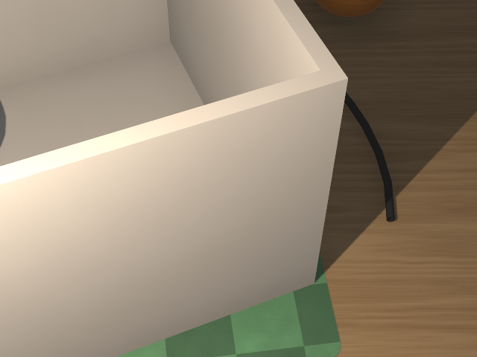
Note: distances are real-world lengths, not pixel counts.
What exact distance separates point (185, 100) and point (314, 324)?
0.242m

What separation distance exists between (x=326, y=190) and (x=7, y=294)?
205 mm

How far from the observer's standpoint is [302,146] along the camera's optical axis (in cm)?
47.2

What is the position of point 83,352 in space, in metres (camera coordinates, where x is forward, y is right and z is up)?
(0.553, -0.106, -0.119)

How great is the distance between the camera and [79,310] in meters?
0.510

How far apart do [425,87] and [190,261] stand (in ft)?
1.084

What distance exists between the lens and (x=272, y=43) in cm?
50.4

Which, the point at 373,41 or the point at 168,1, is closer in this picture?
the point at 168,1

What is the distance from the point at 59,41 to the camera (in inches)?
28.30

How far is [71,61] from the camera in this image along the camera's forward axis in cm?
74.2

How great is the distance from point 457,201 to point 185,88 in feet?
0.846

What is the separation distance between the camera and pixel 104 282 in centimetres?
49.7

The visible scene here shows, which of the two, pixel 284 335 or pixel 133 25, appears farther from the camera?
pixel 133 25

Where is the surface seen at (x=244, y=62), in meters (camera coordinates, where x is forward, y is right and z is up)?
(0.569, 0.004, 0.082)

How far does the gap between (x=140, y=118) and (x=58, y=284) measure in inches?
10.21

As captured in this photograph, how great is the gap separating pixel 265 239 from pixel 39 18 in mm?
301

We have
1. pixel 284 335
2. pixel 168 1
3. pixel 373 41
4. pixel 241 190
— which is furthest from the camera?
pixel 373 41

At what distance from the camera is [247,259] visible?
1.794 ft

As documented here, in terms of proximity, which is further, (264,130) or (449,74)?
(449,74)

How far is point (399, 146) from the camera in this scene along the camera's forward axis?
0.699m

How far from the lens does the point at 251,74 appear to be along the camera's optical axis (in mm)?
564

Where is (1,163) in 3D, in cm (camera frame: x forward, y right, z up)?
(67.9, -19.8, 1.3)

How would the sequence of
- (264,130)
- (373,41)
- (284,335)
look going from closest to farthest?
(264,130)
(284,335)
(373,41)
